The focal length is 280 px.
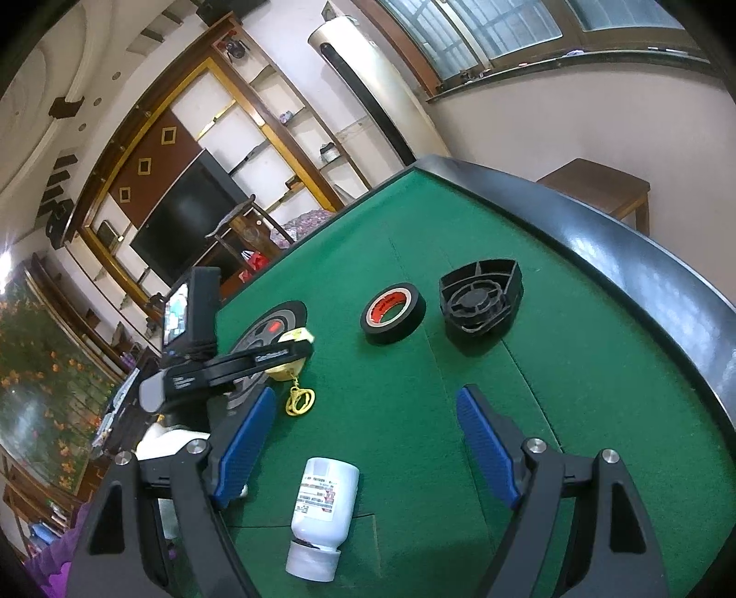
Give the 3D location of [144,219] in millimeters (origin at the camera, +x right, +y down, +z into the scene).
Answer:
(-2091, -853, 1958)

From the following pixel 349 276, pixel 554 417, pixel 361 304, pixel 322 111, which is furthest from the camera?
pixel 322 111

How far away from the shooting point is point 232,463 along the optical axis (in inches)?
2.73

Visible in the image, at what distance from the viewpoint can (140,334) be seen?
2467 mm

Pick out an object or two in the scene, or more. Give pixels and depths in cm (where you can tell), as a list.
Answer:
- white bottle (321, 511): 12.6 cm
- chain ring (301, 400)
- red core (393, 313)

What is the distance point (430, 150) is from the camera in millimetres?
1654

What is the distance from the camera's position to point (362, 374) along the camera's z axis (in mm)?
236

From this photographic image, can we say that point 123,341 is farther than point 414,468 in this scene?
Yes

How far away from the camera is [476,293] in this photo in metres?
0.181

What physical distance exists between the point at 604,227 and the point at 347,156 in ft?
6.686

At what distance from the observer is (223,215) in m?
2.021

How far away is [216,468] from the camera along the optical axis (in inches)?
2.49

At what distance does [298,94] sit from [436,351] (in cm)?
213.0

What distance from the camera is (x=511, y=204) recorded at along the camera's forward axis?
26.4cm

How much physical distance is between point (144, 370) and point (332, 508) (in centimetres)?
206.9

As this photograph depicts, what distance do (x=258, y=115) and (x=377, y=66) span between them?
37.93 inches

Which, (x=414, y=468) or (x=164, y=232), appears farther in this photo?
(x=164, y=232)

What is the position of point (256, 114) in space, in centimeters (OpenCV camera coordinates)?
(-83.8, -149.0, 166.3)
